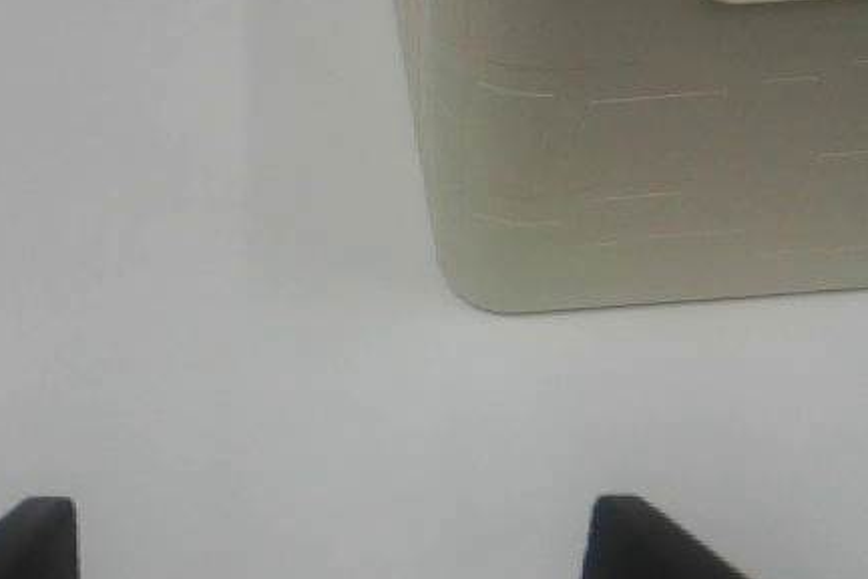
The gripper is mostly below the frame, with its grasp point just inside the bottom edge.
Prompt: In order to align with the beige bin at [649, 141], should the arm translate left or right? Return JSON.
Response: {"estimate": "right"}

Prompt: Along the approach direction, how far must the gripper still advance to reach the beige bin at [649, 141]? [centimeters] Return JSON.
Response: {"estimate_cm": 25.9}

